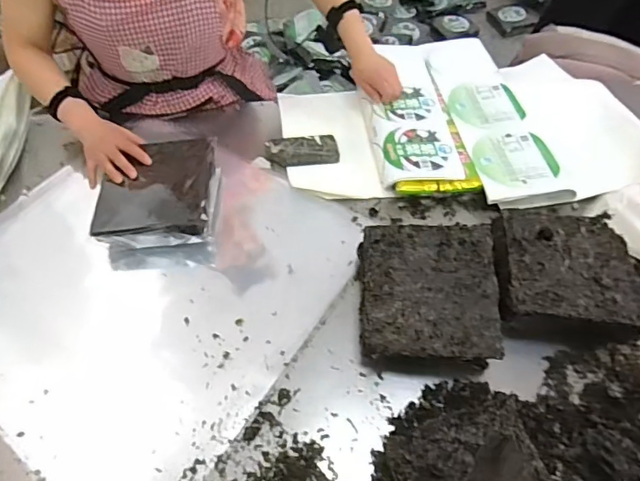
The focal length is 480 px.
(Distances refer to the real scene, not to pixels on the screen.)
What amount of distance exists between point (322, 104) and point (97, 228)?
1.761 ft

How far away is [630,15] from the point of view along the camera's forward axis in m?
1.691

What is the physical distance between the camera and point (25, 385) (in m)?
0.690

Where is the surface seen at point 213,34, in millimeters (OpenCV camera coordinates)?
(-203, -393, 923)

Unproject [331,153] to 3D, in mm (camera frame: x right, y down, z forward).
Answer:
(23, -169, 947)

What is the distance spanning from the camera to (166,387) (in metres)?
0.687

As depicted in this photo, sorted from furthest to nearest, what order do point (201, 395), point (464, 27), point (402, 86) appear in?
point (464, 27) → point (402, 86) → point (201, 395)

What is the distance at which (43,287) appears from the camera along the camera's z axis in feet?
2.630

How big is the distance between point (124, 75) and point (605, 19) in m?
1.666

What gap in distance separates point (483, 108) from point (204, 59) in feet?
1.867

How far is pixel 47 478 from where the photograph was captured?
61.6 cm

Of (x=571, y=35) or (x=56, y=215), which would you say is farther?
(x=571, y=35)

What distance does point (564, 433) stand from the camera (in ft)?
2.068

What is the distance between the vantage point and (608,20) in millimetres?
1724

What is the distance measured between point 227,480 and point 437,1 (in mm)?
2596

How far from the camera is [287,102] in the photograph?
1082 millimetres

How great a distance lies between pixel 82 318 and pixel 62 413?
15.6 centimetres

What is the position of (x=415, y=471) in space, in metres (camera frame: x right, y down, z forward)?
(0.114, 0.277, 0.581)

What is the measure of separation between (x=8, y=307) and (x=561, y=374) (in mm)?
855

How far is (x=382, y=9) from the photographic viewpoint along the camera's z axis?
2.523 metres

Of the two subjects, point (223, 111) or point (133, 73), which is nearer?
point (133, 73)

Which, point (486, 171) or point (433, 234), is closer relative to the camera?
point (433, 234)

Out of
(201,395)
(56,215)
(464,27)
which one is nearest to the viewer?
(201,395)
